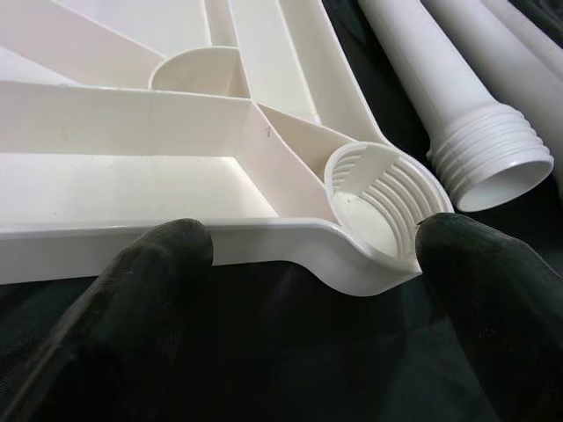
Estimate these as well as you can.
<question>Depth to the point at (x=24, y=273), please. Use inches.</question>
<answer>3.7 inches</answer>
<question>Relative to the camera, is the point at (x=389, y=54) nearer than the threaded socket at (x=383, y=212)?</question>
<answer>No</answer>
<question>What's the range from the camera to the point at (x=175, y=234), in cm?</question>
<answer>8.2 centimetres</answer>
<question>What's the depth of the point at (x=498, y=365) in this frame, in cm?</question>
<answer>6.6 centimetres</answer>
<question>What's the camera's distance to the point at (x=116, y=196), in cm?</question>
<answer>13.0 centimetres</answer>
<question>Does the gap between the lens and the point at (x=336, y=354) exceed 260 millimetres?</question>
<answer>No</answer>
